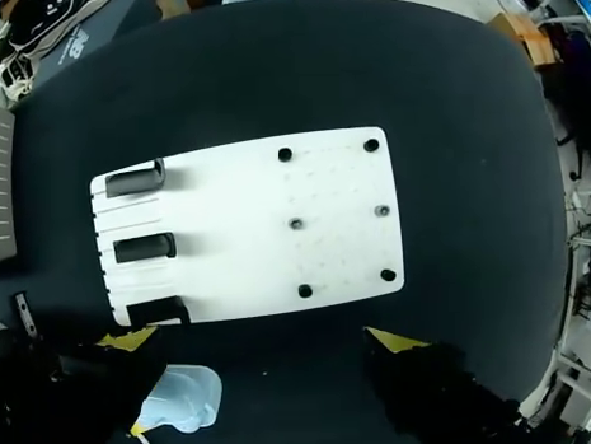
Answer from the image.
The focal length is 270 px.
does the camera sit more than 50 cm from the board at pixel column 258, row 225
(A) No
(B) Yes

A

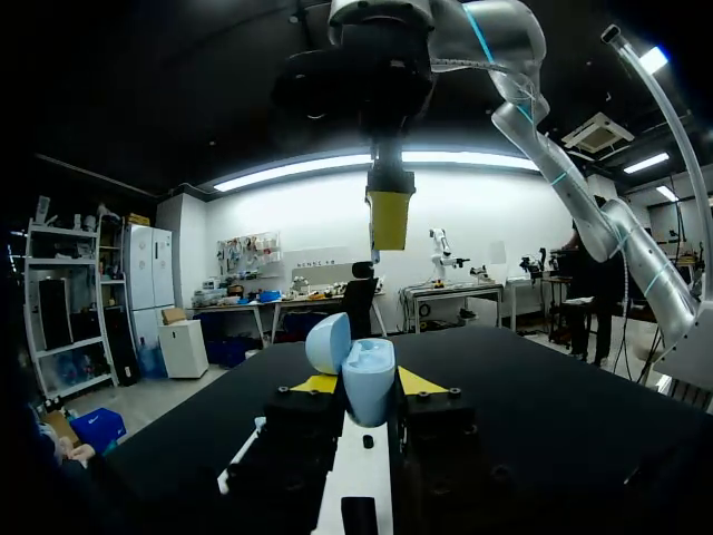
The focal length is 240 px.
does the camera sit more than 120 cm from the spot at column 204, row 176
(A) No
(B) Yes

B

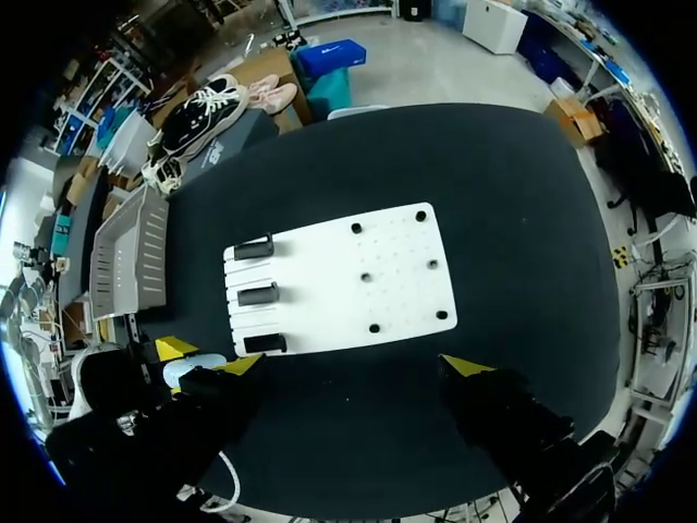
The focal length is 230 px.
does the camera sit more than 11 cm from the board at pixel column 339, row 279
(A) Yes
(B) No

A

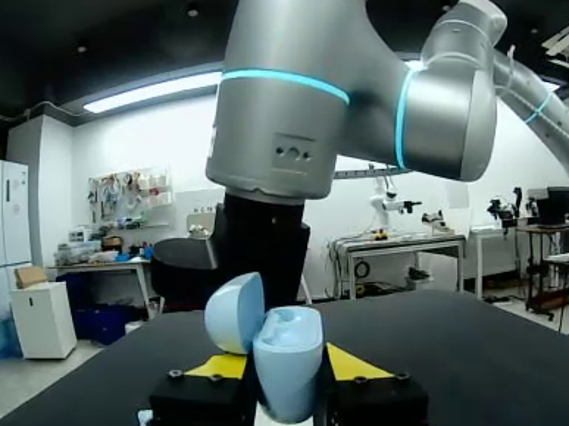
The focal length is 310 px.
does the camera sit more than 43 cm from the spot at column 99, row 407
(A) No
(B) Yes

A

